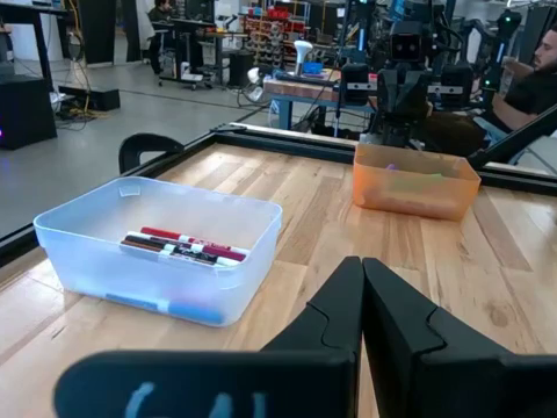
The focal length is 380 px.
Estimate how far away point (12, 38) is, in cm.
346.3
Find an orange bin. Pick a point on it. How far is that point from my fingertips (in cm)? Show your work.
Where the fingertips would meet: at (367, 278), depth ≈ 11.0 cm
Orange bin: at (428, 187), depth ≈ 54.3 cm
Forward = object depth - fingertip depth = 54.3 - 11.0 = 43.3 cm
Right of the fingertips ≈ 12.9 cm
Down from the fingertips ≈ -5.5 cm
Distance = √(forward² + right² + down²) = √(43.3² + 12.9² + (-5.5)²) = 45.5 cm
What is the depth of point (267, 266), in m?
0.39
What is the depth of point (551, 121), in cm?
68.4
